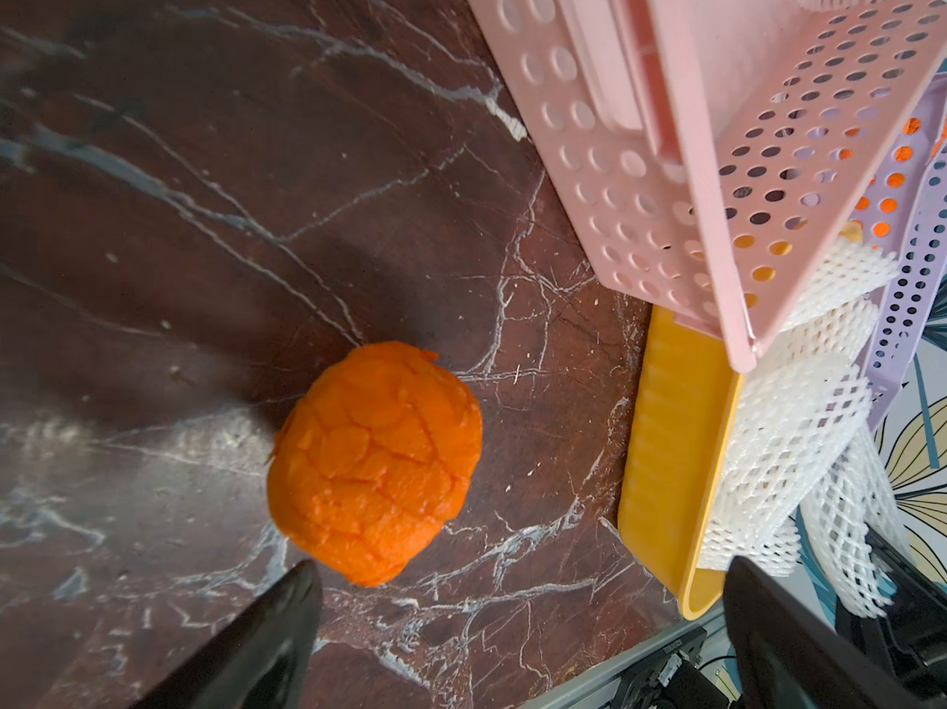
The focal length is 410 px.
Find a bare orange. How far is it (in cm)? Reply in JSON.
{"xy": [375, 462], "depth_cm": 10.1}
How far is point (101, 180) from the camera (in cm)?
9.3
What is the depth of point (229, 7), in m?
0.10
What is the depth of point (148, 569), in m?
0.12
